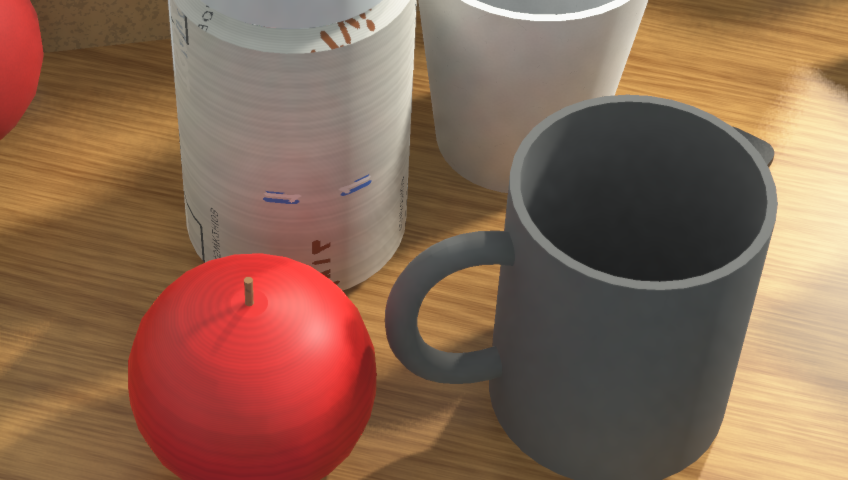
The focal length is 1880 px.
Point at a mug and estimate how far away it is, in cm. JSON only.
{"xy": [588, 331], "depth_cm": 53.7}
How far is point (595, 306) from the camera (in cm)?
52.8
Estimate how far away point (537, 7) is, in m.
0.684
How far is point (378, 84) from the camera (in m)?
0.569
